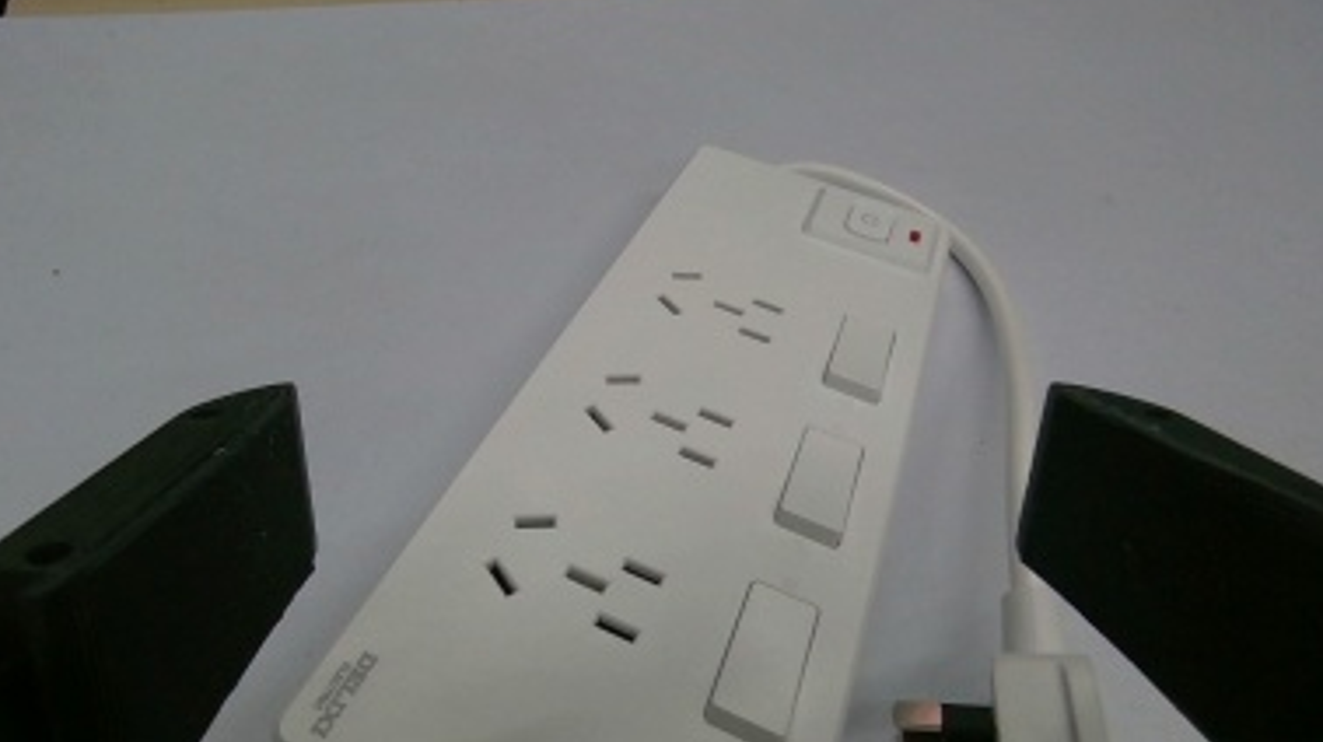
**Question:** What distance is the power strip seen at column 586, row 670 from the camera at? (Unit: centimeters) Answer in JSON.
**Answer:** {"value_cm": 13.4}

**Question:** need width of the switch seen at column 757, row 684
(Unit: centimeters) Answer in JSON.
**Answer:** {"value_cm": 1.4}

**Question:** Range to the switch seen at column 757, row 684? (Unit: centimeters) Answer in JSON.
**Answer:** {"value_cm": 13.5}

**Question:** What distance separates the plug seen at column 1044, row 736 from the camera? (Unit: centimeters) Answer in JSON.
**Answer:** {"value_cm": 12.6}

